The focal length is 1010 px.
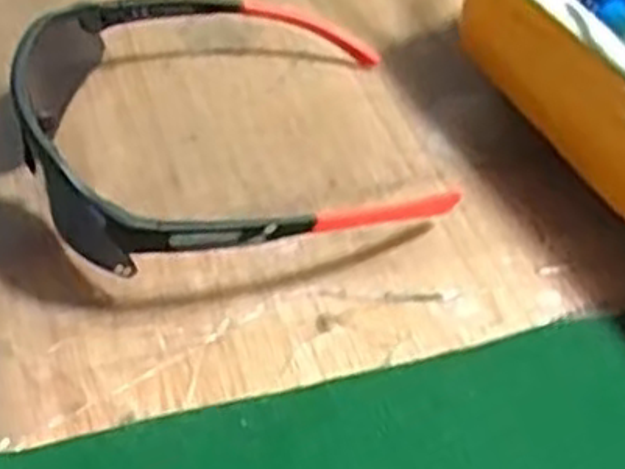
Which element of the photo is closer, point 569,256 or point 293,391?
point 293,391

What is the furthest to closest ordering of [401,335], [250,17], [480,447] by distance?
[250,17], [401,335], [480,447]

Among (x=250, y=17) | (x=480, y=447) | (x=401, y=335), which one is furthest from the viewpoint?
(x=250, y=17)

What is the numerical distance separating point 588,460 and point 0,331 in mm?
217

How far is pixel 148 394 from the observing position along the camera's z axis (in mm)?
367

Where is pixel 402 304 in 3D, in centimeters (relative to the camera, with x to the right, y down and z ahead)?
(3.5, 2.7, 40.2)

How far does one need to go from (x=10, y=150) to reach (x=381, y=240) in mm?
170

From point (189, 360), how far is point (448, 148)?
0.16 metres

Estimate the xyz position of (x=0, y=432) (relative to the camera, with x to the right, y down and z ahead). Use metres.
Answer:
(-0.112, 0.072, 0.353)

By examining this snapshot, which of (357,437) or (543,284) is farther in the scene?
(543,284)

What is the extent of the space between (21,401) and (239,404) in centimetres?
8.1

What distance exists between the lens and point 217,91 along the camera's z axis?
0.48 meters

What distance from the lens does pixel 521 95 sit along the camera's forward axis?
44.3cm

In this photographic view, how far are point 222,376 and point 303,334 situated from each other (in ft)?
0.12

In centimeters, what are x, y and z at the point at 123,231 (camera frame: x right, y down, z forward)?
(-7.0, -0.1, 36.9)

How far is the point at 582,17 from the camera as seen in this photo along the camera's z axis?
0.42 meters

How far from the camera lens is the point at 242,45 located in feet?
1.67

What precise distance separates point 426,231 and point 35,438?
7.10 inches

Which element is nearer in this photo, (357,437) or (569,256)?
(357,437)

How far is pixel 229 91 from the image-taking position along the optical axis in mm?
485

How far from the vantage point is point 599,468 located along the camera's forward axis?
0.35m

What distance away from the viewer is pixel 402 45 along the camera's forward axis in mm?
516

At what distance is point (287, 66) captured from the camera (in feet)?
1.65
